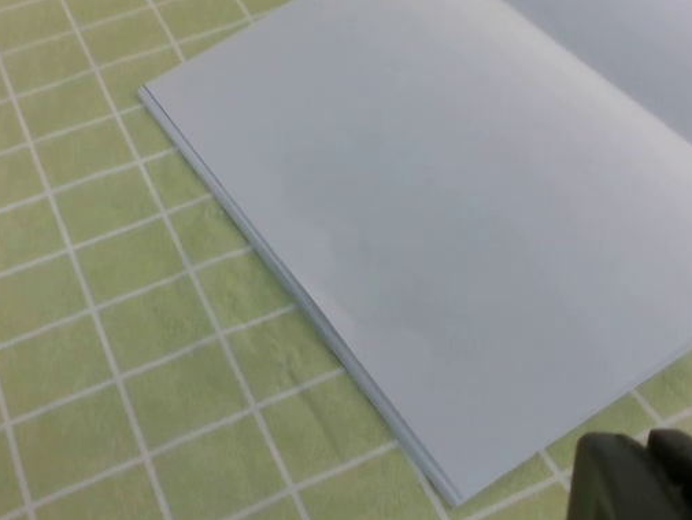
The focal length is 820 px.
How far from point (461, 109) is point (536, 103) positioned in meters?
0.038

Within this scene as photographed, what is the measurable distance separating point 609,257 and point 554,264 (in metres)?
0.024

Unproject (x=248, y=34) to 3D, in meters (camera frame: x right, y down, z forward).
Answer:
(-0.055, -0.127, 0.470)

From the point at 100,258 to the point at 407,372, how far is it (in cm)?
15.2

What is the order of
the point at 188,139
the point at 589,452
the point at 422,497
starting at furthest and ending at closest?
1. the point at 188,139
2. the point at 422,497
3. the point at 589,452

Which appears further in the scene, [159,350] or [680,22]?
[680,22]

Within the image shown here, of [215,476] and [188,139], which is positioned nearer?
[215,476]

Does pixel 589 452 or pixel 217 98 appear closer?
pixel 589 452

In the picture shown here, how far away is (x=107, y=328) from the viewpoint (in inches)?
14.04

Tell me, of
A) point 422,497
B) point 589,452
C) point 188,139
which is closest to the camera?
point 589,452

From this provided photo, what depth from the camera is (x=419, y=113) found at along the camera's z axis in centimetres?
43.1

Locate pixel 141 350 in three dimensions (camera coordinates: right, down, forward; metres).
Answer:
(-0.087, 0.039, 0.350)

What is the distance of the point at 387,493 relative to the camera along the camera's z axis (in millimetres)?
310

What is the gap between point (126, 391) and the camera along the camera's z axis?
0.338m

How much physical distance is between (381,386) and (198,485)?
8.3cm

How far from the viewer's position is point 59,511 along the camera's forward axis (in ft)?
1.007

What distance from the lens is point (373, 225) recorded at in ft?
1.270

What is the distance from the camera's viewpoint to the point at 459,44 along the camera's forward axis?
463mm

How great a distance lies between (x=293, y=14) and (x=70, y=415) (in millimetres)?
266

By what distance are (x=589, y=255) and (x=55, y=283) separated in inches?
9.45

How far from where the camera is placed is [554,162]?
1.337 feet

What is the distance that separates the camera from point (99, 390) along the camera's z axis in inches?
13.32

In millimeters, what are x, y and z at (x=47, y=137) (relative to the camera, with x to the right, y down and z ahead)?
(-155, -63, 426)
